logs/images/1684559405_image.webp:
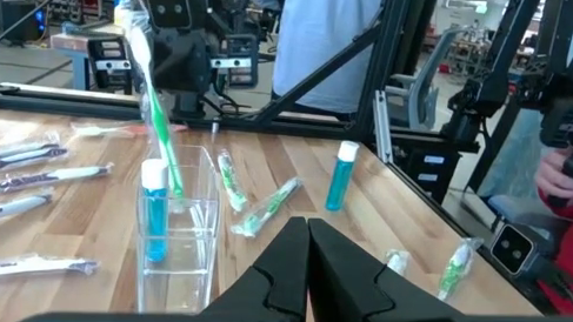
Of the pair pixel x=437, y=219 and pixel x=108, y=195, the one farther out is pixel x=437, y=219.
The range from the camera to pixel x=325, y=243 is 9 cm.
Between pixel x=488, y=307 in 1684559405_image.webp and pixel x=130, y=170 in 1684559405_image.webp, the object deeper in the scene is pixel x=130, y=170 in 1684559405_image.webp.
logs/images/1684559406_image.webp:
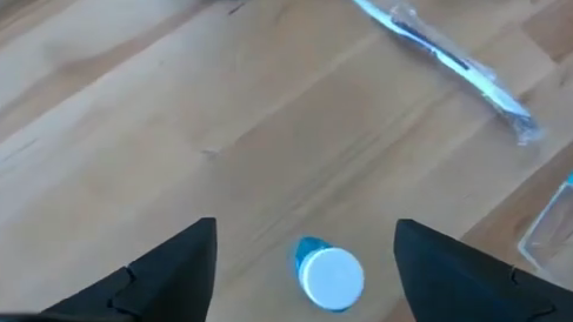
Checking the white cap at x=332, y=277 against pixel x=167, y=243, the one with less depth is pixel x=167, y=243.
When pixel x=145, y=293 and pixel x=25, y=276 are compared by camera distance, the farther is pixel x=25, y=276.
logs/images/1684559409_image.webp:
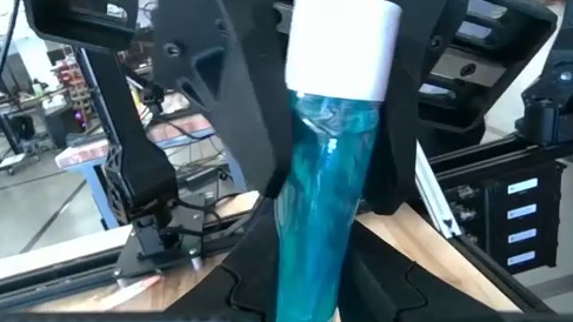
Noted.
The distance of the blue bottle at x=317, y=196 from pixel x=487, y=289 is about 4 cm.
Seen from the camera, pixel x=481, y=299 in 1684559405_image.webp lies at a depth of 43 cm.
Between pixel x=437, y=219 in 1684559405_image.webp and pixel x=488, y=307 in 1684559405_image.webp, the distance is 19 cm.
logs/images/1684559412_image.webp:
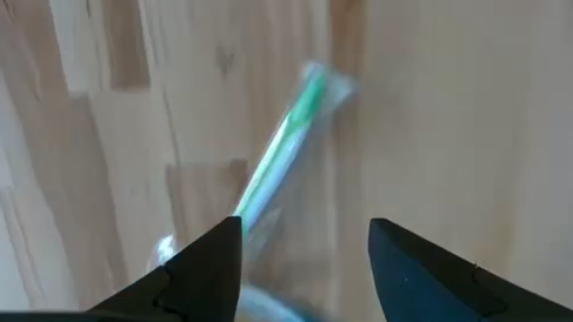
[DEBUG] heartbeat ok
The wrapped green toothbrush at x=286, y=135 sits 18 cm from the camera.
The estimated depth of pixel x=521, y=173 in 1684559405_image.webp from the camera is 224 cm.
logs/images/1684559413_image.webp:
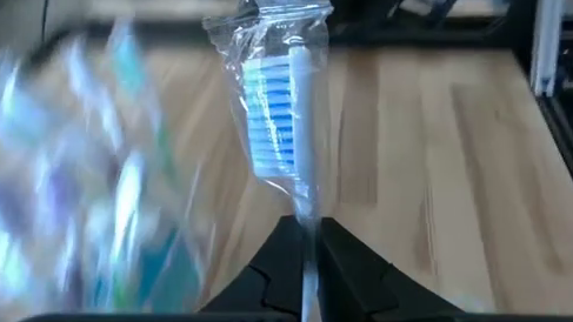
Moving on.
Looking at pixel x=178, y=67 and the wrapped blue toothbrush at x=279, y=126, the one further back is pixel x=178, y=67.
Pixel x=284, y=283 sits 7 cm from the camera.
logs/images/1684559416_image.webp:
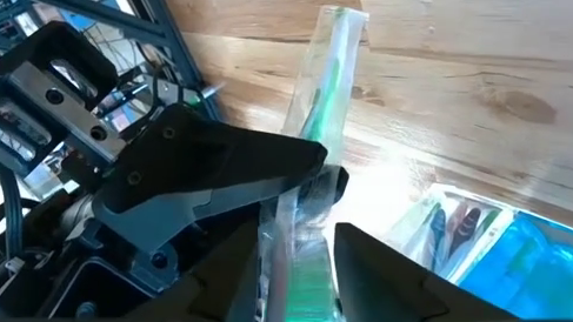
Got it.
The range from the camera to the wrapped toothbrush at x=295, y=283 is 11 cm.
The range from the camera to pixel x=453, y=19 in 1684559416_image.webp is 21 cm.
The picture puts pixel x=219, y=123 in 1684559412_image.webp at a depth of 18 cm.
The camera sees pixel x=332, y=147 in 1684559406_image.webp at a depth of 25 cm.
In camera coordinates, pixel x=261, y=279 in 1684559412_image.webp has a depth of 20 cm.
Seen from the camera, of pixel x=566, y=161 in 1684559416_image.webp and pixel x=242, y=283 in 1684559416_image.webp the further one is pixel x=566, y=161 in 1684559416_image.webp.
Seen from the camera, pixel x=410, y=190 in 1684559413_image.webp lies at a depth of 38 cm.
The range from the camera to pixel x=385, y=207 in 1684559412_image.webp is 19 cm.
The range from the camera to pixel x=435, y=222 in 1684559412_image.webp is 19 cm.
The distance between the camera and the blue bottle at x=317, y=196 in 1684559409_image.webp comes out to 8 cm.
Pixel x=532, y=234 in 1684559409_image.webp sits 58 cm from the camera.
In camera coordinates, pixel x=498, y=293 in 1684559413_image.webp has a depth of 30 cm.
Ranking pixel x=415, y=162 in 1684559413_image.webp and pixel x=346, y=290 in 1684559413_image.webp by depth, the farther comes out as pixel x=415, y=162 in 1684559413_image.webp.
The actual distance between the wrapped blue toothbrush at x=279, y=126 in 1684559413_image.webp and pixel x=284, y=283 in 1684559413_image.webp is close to 4 cm.
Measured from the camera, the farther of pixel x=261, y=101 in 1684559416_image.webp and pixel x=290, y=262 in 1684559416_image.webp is pixel x=261, y=101 in 1684559416_image.webp.
